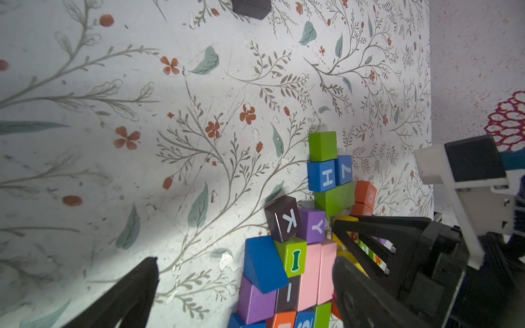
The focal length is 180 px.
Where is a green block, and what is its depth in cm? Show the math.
Location: (321, 140)
Endpoints: (322, 132), (324, 161)
Apparent size = sqrt((324 - 322)**2 + (161 - 132)**2) = 29 px
Real size ~ 3.0 cm
Distance = focal length * real size / apparent size = 180 * 3.0 / 29 = 18.6 cm
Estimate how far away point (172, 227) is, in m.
0.134
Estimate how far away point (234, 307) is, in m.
0.162
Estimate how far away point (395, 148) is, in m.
0.353
